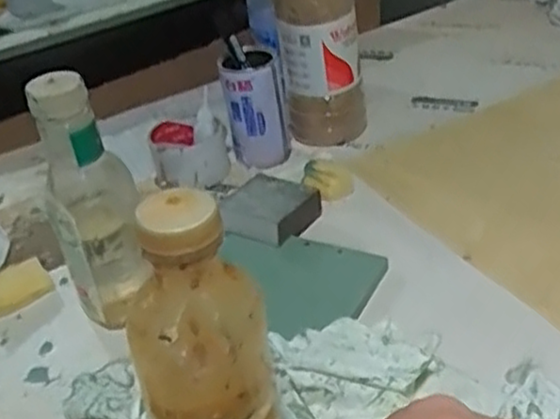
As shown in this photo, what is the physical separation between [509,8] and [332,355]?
2.708ft

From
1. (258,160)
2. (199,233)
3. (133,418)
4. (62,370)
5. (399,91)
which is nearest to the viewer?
(199,233)

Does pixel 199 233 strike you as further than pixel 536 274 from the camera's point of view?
No

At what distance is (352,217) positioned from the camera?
0.673 meters

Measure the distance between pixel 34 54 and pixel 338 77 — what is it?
2.161 ft

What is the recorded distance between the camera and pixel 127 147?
937mm

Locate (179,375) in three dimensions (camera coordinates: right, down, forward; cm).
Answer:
(-4.8, 8.0, 35.0)

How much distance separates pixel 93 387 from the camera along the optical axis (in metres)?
0.520

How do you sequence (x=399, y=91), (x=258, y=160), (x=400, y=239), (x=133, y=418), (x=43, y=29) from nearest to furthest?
(x=133, y=418) → (x=400, y=239) → (x=258, y=160) → (x=399, y=91) → (x=43, y=29)

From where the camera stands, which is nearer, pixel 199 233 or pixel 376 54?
pixel 199 233

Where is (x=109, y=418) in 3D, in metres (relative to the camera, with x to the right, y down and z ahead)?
(-0.116, 0.143, 0.497)

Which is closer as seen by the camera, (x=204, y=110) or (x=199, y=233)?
(x=199, y=233)

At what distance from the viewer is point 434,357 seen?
0.477 metres

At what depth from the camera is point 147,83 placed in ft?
3.079

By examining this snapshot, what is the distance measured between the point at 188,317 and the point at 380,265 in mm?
282

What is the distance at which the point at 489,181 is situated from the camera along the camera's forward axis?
0.676 m

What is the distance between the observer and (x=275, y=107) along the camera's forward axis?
0.786 meters

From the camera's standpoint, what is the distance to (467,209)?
0.650 m

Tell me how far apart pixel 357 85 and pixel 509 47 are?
294mm

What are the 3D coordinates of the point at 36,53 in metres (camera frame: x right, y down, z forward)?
(-0.409, -0.263, 1.224)

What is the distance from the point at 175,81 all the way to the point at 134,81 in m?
0.067

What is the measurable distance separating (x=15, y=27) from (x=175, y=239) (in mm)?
1134

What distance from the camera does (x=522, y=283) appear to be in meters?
0.569
